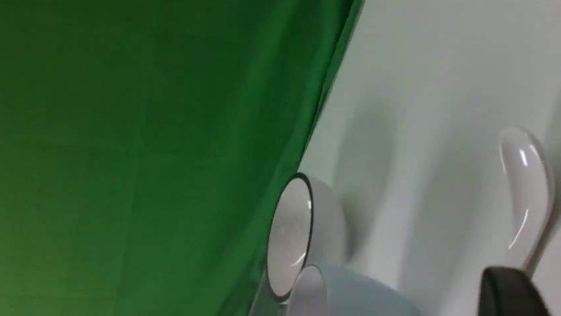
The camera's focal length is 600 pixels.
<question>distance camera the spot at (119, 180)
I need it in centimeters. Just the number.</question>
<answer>67.3</answer>
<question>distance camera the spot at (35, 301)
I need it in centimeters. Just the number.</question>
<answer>71.9</answer>
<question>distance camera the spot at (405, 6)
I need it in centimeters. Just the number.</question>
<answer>52.7</answer>
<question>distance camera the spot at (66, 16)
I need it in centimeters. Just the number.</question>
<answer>60.1</answer>
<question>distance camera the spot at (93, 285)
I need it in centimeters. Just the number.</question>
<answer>71.9</answer>
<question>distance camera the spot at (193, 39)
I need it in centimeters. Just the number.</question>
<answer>62.5</answer>
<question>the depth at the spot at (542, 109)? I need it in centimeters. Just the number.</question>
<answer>32.9</answer>
